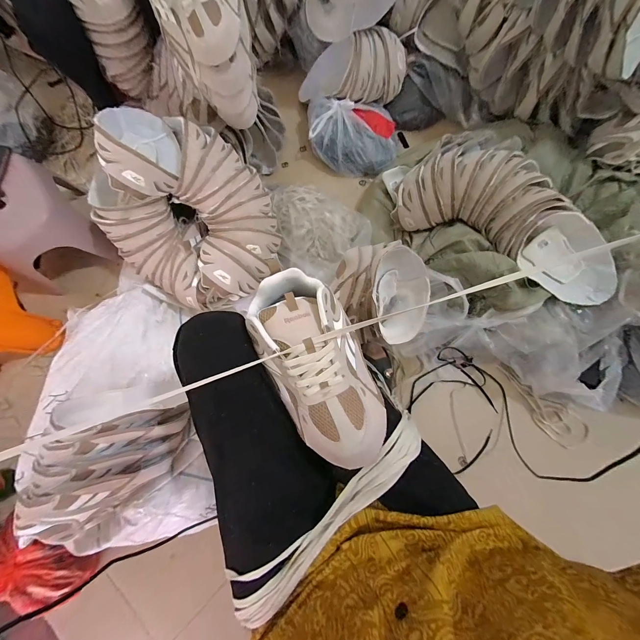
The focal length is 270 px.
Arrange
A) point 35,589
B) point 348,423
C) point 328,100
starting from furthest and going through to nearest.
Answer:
point 328,100 > point 35,589 > point 348,423

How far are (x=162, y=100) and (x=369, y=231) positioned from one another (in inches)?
24.60

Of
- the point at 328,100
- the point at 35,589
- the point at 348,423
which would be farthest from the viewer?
the point at 328,100

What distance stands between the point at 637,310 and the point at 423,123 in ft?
2.485

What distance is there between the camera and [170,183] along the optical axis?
0.579 m

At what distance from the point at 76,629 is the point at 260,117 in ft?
4.176

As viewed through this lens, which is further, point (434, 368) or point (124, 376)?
point (434, 368)

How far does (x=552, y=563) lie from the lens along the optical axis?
25.2 centimetres

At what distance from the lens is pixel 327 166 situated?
850mm

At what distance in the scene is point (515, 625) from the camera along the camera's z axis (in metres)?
0.193

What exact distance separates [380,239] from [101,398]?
757 millimetres

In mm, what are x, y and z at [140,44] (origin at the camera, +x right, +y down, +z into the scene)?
(-405, -622, 616)

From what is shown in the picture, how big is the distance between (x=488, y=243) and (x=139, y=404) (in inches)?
34.81

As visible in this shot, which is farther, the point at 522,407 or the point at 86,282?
the point at 86,282

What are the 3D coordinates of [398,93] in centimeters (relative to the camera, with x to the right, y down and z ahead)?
(22.9, -65.8, 79.2)

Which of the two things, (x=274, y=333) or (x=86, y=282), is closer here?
(x=274, y=333)

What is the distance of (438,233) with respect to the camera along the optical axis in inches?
26.42

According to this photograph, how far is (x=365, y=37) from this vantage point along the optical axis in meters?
0.703

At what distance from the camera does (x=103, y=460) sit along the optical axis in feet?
1.602

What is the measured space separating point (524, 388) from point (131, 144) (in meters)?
1.106

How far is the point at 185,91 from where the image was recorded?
0.627 m

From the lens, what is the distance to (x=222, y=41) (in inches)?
19.23

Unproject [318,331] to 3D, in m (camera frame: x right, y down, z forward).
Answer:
(-0.002, 0.014, 0.337)
